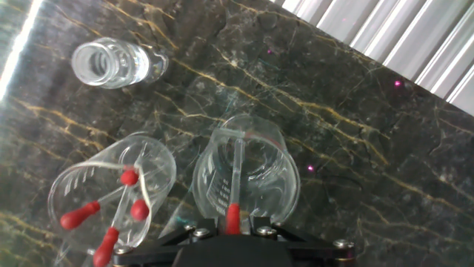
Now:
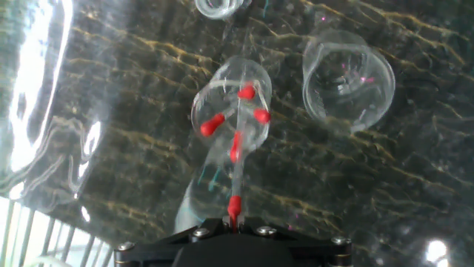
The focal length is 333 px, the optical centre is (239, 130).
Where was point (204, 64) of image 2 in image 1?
[98, 139]
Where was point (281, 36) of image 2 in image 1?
[190, 116]
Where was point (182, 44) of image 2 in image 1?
[72, 113]
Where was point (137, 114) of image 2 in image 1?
[9, 192]
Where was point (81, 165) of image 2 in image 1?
out of view
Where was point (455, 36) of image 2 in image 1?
[376, 134]
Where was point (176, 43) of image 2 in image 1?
[65, 111]
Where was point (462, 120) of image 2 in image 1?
[389, 225]
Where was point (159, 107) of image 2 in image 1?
[37, 184]
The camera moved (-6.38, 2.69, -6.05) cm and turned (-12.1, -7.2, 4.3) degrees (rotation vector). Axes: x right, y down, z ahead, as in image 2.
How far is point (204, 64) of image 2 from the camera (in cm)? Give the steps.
Match in image 1: (98, 139)
Lens distortion: small
Corrected for the turn = (98, 139) rotated by (12.1, 7.2, -4.3) degrees = (142, 78)
Shift in x = 142 - 204 = -62 px
Pixels from centre = 142 - 239 = -97 px
Depth = (focal length · move right - pixels from centre · move ahead) / shift = (333 · (-6.38) - (-97) · (-6.05)) / (-62) = (-2124.54 - 586.85) / (-62) = -2711.39 / (-62) = 43.7 cm
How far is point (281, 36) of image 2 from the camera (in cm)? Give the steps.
Match in image 1: (190, 116)
Lens distortion: small
Corrected for the turn = (190, 116) rotated by (12.1, 7.2, -4.3) degrees = (228, 47)
Shift in x = 228 - 281 = -53 px
Pixels from centre = 228 - 239 = -11 px
Depth = (focal length · move right - pixels from centre · move ahead) / shift = (333 · (-6.38) - (-11) · (-6.05)) / (-53) = (-2124.54 - 66.55) / (-53) = -2191.09 / (-53) = 41.3 cm
